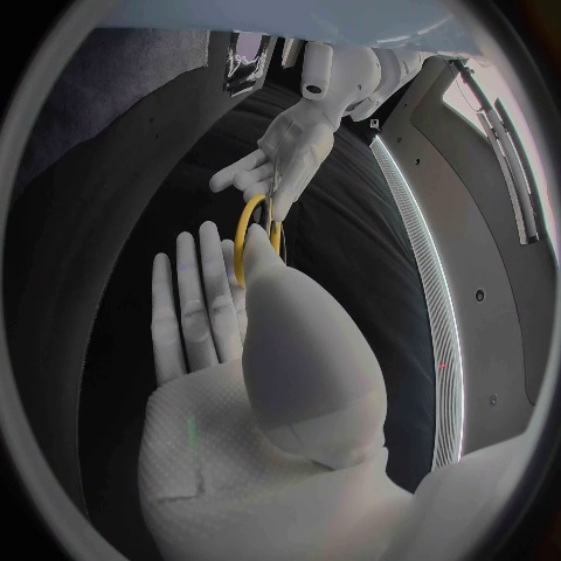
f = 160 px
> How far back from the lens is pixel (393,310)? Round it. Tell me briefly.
Looks like 79 cm.
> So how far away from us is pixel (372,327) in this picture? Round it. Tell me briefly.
Its depth is about 68 cm.
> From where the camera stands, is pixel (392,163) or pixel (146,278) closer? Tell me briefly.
I'd say pixel (146,278).
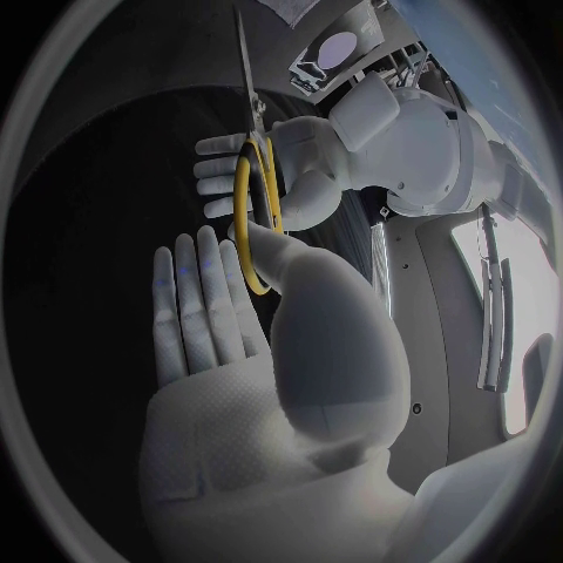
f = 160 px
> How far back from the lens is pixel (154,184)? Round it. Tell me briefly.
Looks like 33 cm.
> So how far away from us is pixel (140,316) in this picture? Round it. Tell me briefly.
Its depth is about 28 cm.
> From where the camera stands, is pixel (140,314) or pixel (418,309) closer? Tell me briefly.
I'd say pixel (140,314).
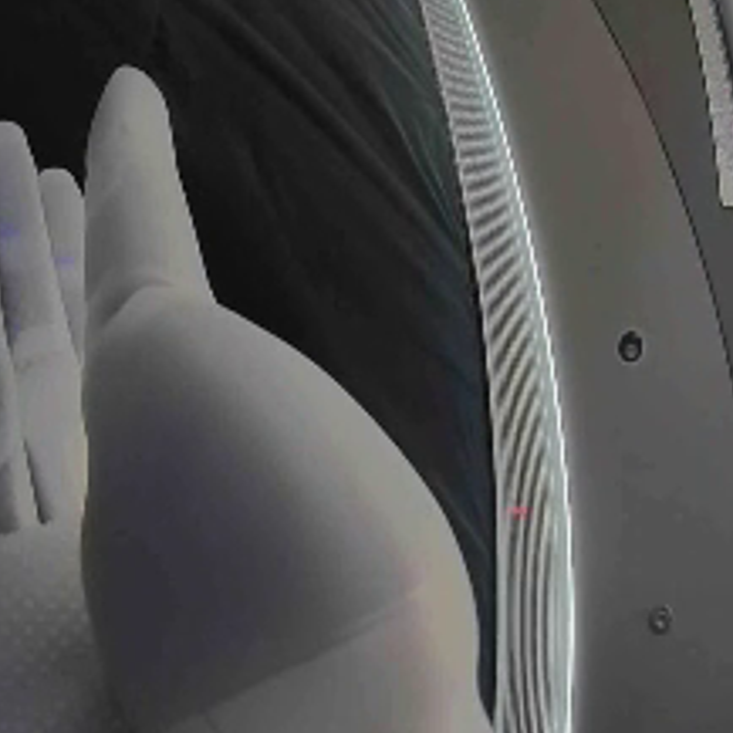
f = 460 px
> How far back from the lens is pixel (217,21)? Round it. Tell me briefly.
Looks like 79 cm.
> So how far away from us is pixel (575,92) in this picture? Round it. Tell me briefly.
Its depth is about 154 cm.
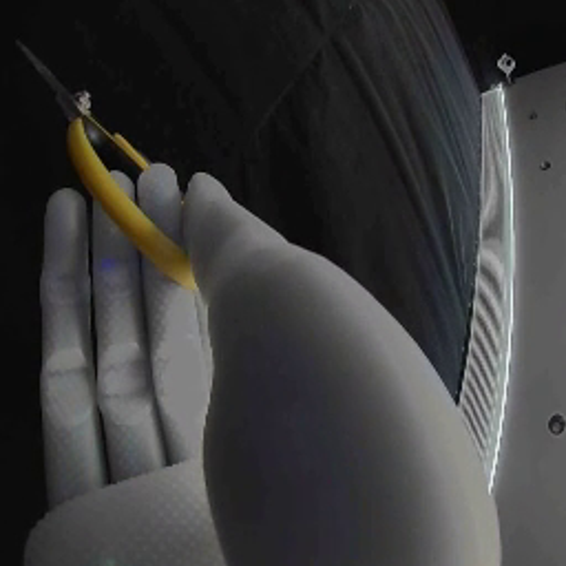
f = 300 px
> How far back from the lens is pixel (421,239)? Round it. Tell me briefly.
Looks like 107 cm.
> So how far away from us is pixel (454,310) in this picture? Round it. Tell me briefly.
Its depth is about 128 cm.
